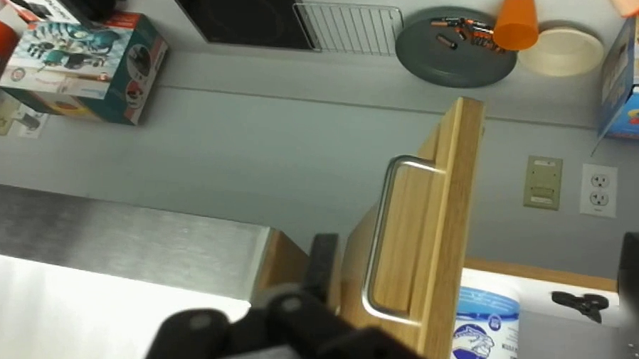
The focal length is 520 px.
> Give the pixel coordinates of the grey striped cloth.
I'd need a view that shows the grey striped cloth, and this one doesn't.
